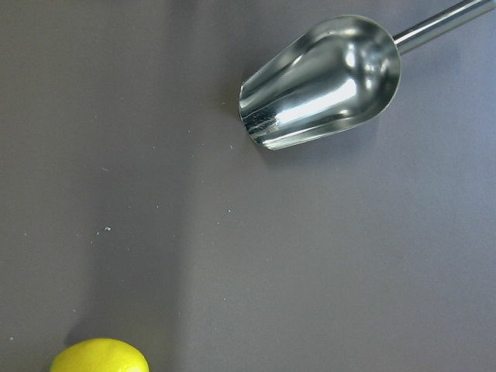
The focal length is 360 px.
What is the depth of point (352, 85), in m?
0.33
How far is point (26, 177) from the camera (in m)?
0.34
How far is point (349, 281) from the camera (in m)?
0.36
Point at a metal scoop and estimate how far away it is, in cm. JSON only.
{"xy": [322, 82], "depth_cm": 32.7}
